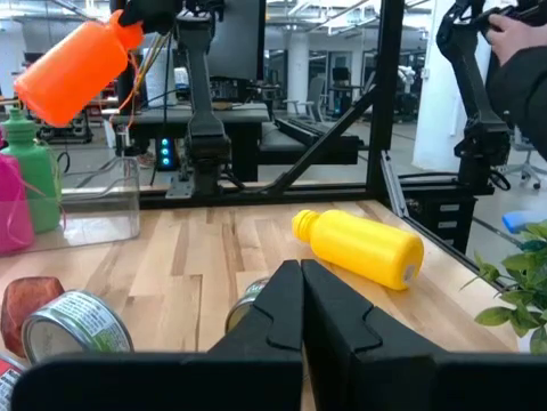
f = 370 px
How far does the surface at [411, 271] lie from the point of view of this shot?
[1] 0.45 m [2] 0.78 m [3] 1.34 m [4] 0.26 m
1
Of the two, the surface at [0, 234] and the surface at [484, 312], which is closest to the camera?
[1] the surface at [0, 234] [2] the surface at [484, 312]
2
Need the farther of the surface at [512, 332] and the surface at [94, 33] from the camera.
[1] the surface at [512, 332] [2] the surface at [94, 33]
2
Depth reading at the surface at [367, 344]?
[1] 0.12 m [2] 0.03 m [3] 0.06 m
3
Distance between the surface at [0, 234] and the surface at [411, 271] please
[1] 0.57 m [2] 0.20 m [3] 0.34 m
1
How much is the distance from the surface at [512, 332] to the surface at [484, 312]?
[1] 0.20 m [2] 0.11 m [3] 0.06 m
3
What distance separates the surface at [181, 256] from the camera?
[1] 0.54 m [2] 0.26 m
1
